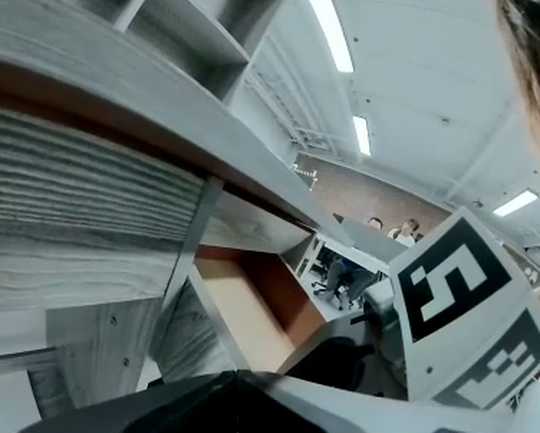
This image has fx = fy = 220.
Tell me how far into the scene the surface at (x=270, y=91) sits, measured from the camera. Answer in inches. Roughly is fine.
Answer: 154
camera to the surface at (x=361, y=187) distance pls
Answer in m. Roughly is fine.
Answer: 4.99
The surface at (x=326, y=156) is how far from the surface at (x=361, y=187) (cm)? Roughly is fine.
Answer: 108
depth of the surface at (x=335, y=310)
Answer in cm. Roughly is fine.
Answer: 268
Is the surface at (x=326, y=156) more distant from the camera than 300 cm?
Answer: yes
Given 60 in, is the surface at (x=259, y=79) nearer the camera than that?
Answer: no
